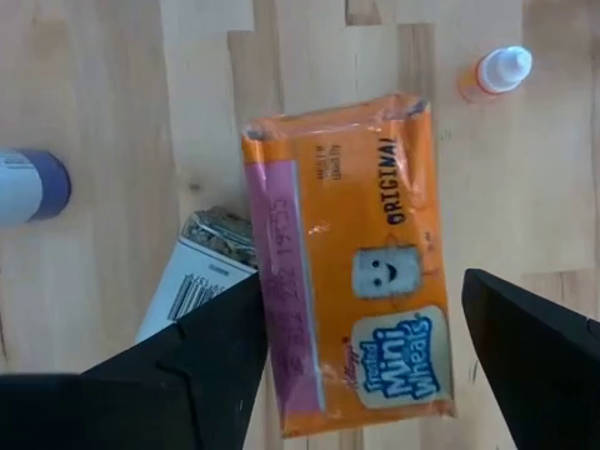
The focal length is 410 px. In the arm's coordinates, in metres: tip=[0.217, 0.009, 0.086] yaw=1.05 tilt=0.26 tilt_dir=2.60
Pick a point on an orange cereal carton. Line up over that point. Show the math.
Orange cereal carton: pixel (339, 168)
Going straight down, the gripper lands at: (379, 291)
Gap right in the picture ≈ -0.010 m
Gap up in the picture ≈ 0.032 m
Picture right, in the arm's axes = (cos(yaw), sin(yaw)) = (cos(1.05), sin(1.05)) = (0.498, 0.867)
Picture up, in the arm's axes = (-sin(yaw), cos(yaw)) = (-0.867, 0.498)
Move = gap right × picture right + gap up × picture up = -0.010 × (0.498, 0.867) + 0.032 × (-0.867, 0.498) = (-0.033, 0.007) m
Target = tip + move = (0.217, 0.009) + (-0.033, 0.007) = (0.184, 0.016) m
Distance to move = √((-0.033)² + 0.007²) = 0.034 m
Lined up before moving (within 0.02 m)? 0.034 ≥ 0.02, so no
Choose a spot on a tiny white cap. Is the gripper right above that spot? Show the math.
Tiny white cap: pixel (506, 66)
Going straight down, the gripper lands at: (379, 291)
Gap right in the picture ≈ 0.057 m
Gap up in the picture ≈ 0.076 m
Picture right, in the arm's axes = (cos(yaw), sin(yaw)) = (cos(1.05), sin(1.05)) = (0.498, 0.867)
Picture up, in the arm's axes = (-sin(yaw), cos(yaw)) = (-0.867, 0.498)
Move = gap right × picture right + gap up × picture up = 0.057 × (0.498, 0.867) + 0.076 × (-0.867, 0.498) = (-0.038, 0.087) m
Target = tip + move = (0.217, 0.009) + (-0.038, 0.087) = (0.179, 0.096) m
Distance to move = √((-0.038)² + 0.087²) = 0.095 m
Lined up (within 0.02 m)? 0.095 ≥ 0.02, so no
